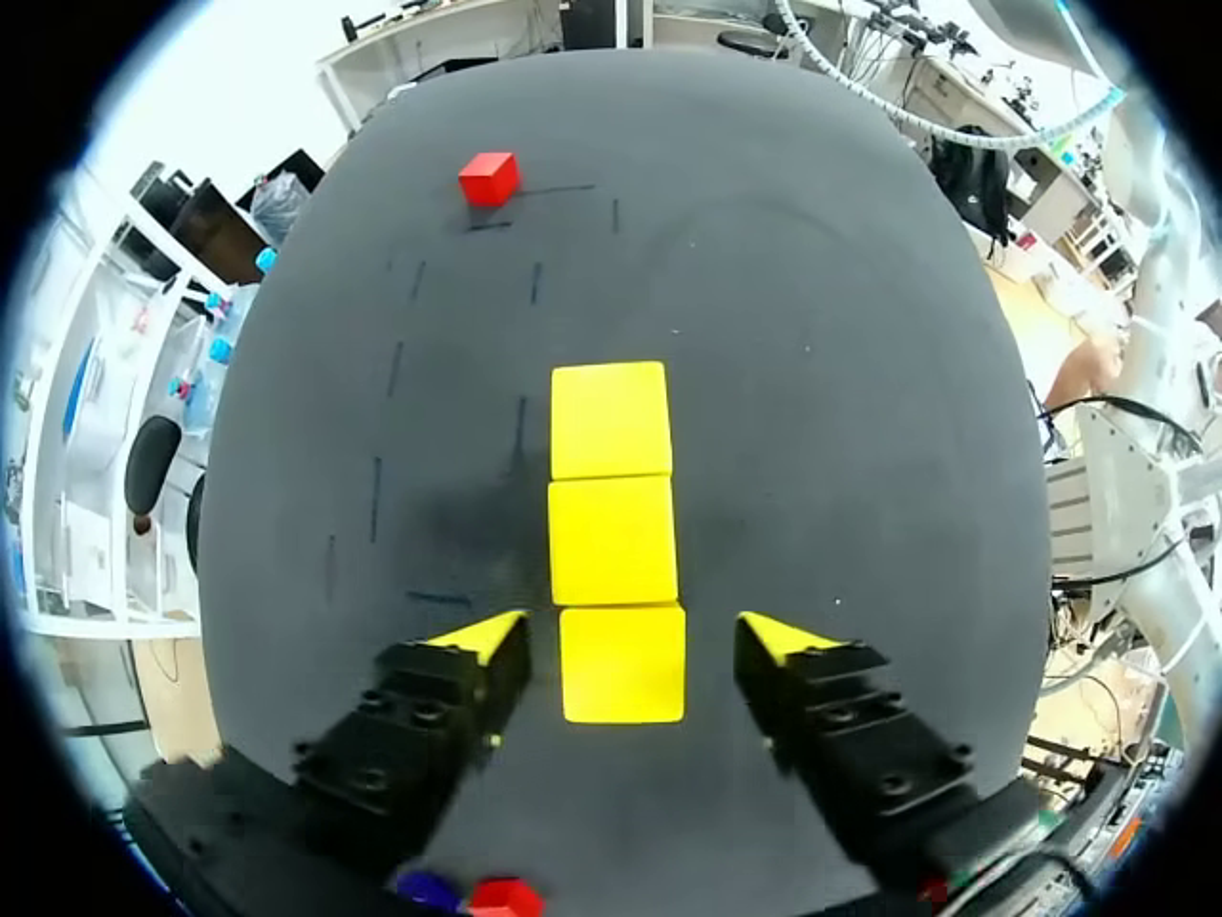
Prompt: Is the small yellow cube at (613, 526) less than 0.052 m wide? Yes or no?
Response: yes

Prompt: in terms of distance from the camera, is the small yellow cube at (613, 526) farther or closer than the red cube at (489, 180)?
Response: closer

Prompt: To head to the red cube at (489, 180), should the small yellow cube at (613, 526) move down or up in the image?
Response: up

